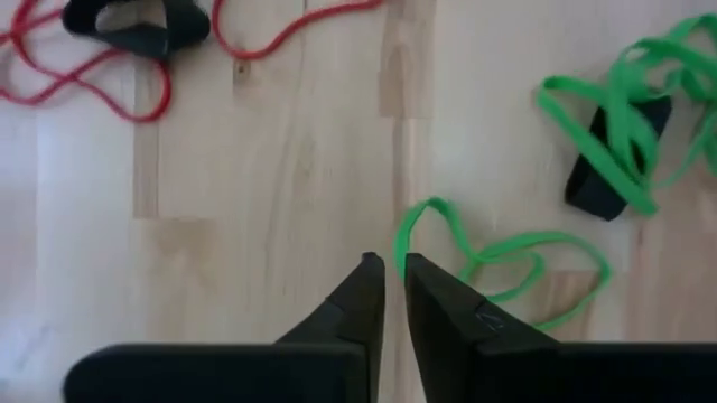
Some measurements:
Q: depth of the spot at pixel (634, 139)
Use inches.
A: 5.3
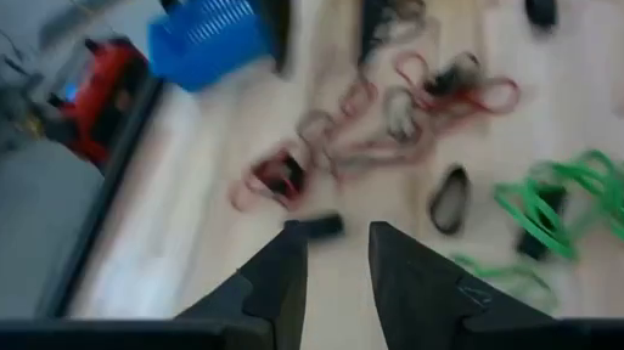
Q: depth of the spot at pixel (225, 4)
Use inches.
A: 20.7
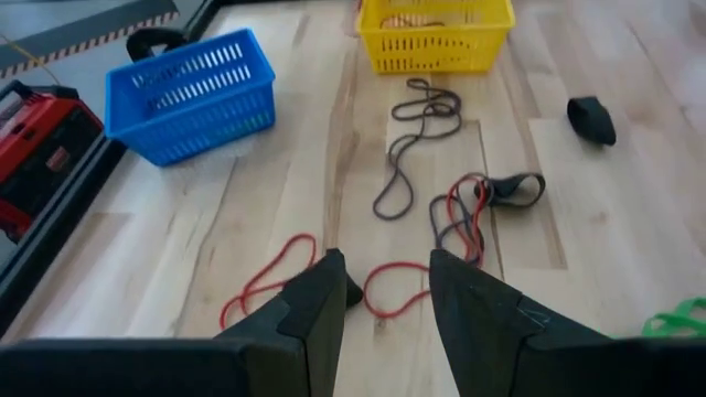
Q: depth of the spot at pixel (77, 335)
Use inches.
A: 10.0
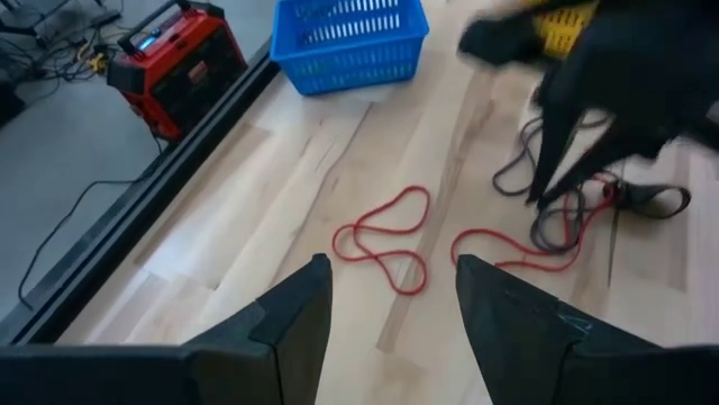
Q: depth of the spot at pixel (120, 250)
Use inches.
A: 12.1
